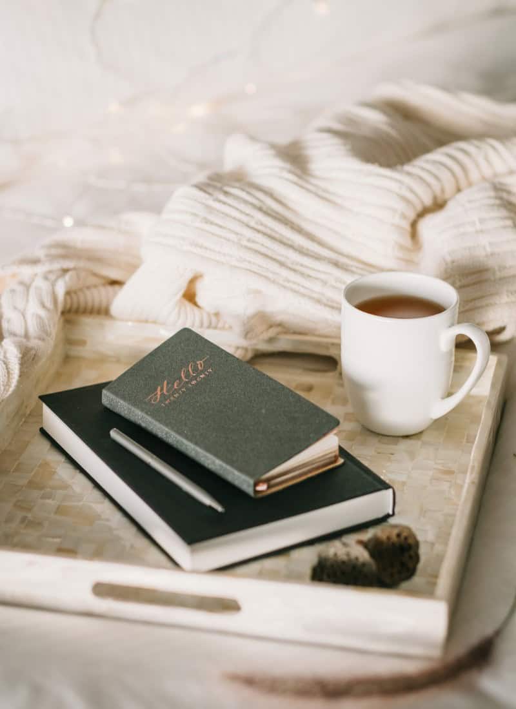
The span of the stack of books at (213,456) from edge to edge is 14.0 centimeters.
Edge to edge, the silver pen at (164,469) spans 0.7 centimeters.
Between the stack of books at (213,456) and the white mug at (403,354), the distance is 16.2 centimeters.
